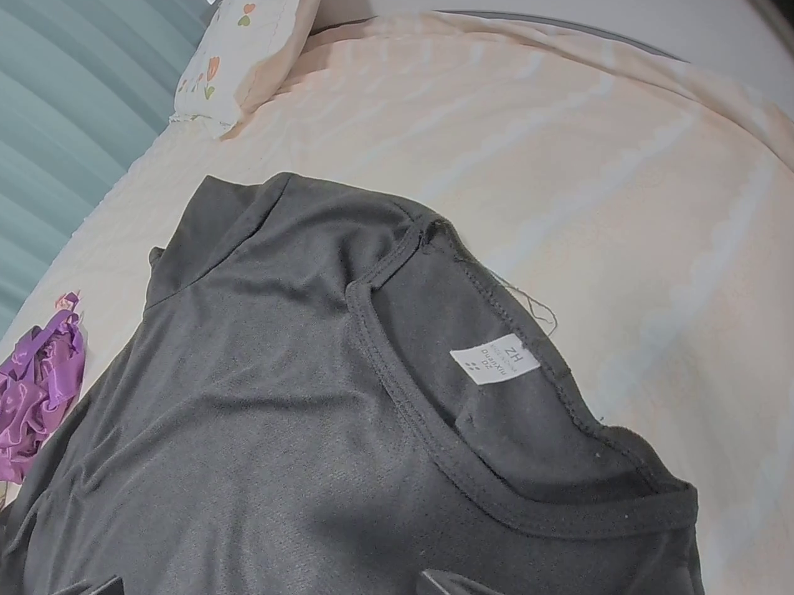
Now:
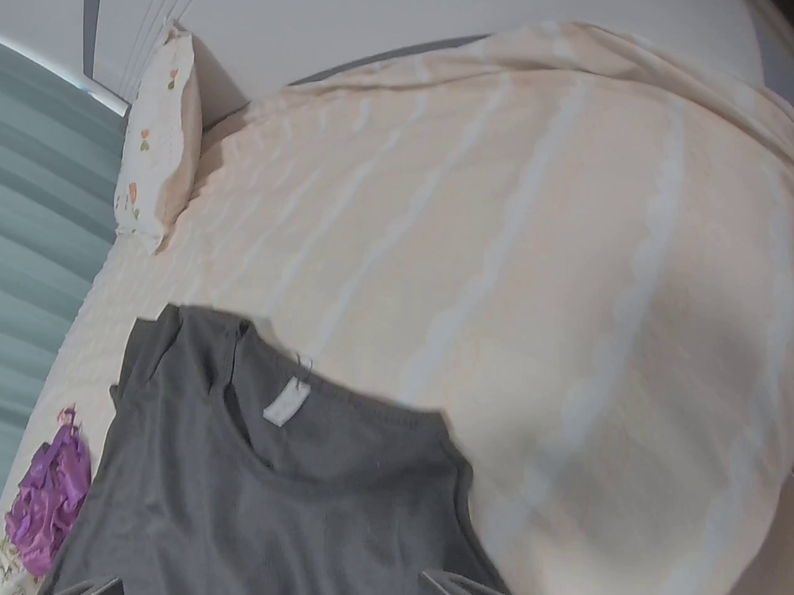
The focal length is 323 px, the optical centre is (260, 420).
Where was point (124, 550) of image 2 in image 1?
[110, 479]
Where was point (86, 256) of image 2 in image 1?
[129, 142]
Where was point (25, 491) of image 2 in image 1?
[2, 379]
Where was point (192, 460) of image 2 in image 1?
[239, 386]
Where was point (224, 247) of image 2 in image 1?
[327, 141]
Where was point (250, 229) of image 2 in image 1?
[369, 129]
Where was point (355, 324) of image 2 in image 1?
[540, 274]
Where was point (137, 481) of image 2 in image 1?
[146, 395]
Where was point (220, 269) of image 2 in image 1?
[320, 163]
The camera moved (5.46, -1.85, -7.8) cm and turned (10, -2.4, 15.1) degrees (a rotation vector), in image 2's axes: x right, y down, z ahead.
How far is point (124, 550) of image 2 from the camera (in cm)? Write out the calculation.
Match in image 1: (110, 479)
Lens distortion: too large to triangulate
Depth ≈ 31.8 cm
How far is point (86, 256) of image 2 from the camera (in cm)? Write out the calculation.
Match in image 1: (129, 142)
Lens distortion: too large to triangulate
Depth ≈ 134.1 cm
